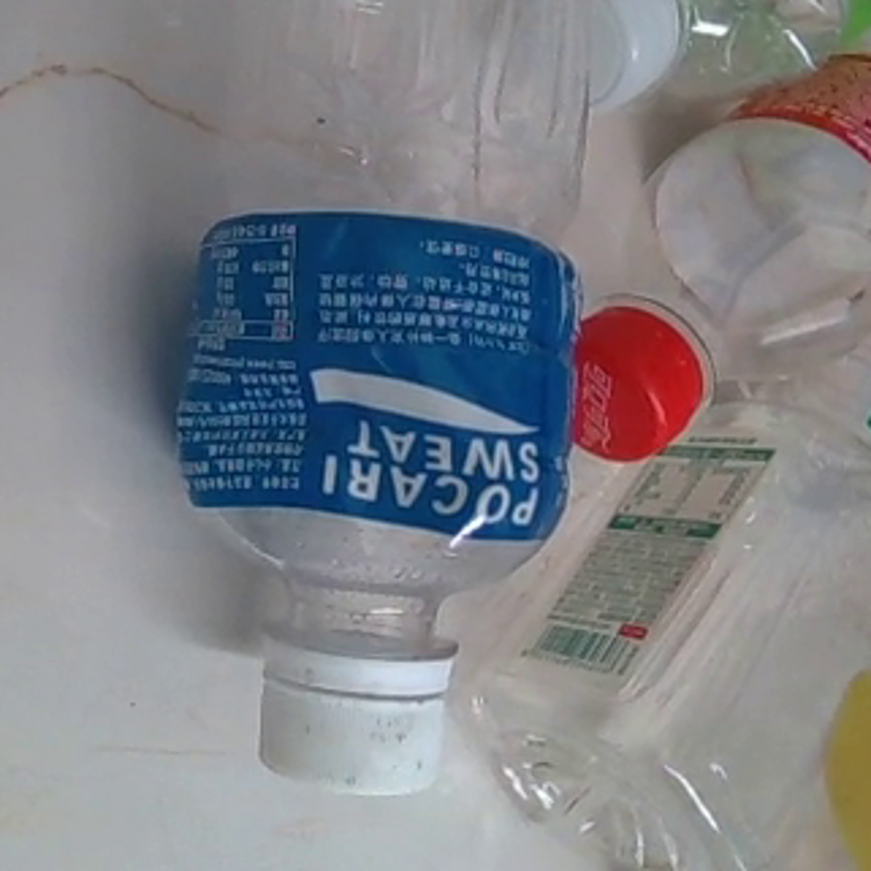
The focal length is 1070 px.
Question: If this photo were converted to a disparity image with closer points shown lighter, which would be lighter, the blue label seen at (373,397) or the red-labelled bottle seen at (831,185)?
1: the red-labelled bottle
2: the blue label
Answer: 2

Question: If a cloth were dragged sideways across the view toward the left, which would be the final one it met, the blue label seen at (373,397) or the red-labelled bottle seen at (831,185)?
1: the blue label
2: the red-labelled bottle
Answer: 1

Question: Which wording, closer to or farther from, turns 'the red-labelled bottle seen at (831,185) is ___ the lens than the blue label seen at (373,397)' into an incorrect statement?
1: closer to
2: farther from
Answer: 1

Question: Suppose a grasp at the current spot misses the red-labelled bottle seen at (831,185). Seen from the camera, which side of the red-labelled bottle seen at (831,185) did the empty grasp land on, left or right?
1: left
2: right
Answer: 1

